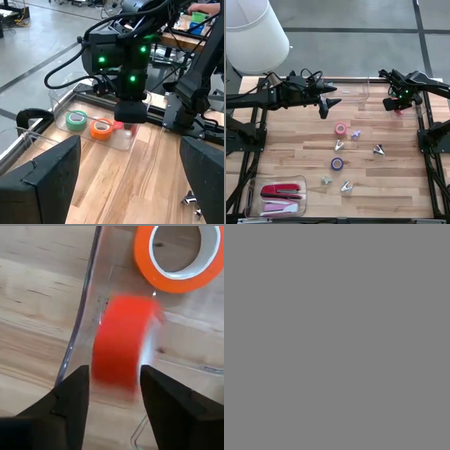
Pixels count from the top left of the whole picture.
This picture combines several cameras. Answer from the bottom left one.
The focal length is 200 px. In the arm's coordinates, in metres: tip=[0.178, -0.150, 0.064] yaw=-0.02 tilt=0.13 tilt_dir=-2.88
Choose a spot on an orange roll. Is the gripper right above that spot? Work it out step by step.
Orange roll: at (185, 254)
Going straight down, the gripper lands at: (117, 372)
Gap right in the picture ≈ 0.047 m
Gap up in the picture ≈ 0.060 m
Picture right, in the arm's axes = (cos(yaw), sin(yaw)) = (cos(-0.02), sin(-0.02)) = (1.000, -0.020)
Picture up, in the arm's axes = (-sin(yaw), cos(yaw)) = (0.020, 1.000)
Move = gap right * picture right + gap up * picture up = 0.047 * (1.000, -0.020) + 0.060 * (0.020, 1.000) = (0.048, 0.059) m
Target = tip + move = (0.178, -0.150) + (0.048, 0.059) = (0.226, -0.091) m
Distance to move = sqrt(0.048^2 + 0.059^2) = 0.076 m
Lined up (within 0.02 m)? 0.076 >= 0.02, so no
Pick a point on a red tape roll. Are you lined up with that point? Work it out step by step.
Red tape roll: at (122, 344)
Going straight down, the gripper lands at: (117, 372)
Gap right in the picture ≈ 0.003 m
Gap up in the picture ≈ 0.017 m
Picture right, in the arm's axes = (cos(yaw), sin(yaw)) = (cos(-0.02), sin(-0.02)) = (1.000, -0.020)
Picture up, in the arm's axes = (-sin(yaw), cos(yaw)) = (0.020, 1.000)
Move = gap right * picture right + gap up * picture up = 0.003 * (1.000, -0.020) + 0.017 * (0.020, 1.000) = (0.003, 0.017) m
Target = tip + move = (0.178, -0.150) + (0.003, 0.017) = (0.181, -0.133) m
Distance to move = sqrt(0.003^2 + 0.017^2) = 0.017 m
Lined up (within 0.02 m)? 0.017 < 0.02, so yes
